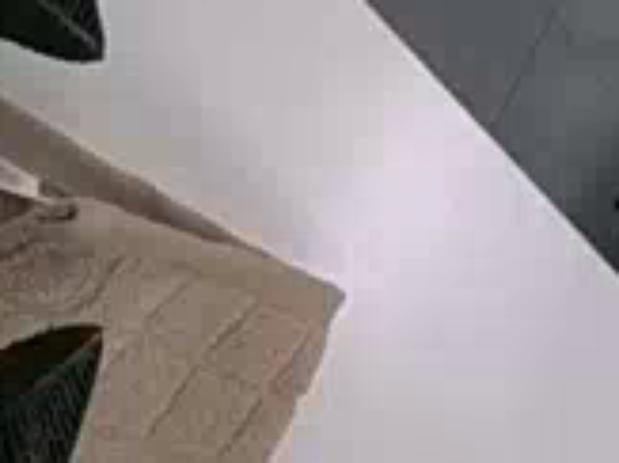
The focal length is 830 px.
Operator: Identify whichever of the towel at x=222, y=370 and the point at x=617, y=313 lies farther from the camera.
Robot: I'd go with the point at x=617, y=313.
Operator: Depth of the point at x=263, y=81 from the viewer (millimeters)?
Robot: The depth is 281mm.
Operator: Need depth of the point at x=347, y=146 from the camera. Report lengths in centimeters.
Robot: Roughly 30.6cm from the viewpoint.
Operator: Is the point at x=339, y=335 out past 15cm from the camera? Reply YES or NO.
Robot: YES
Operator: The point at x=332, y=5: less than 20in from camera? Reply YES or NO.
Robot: YES
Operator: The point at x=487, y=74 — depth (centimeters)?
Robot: Somewhere near 148.9cm.
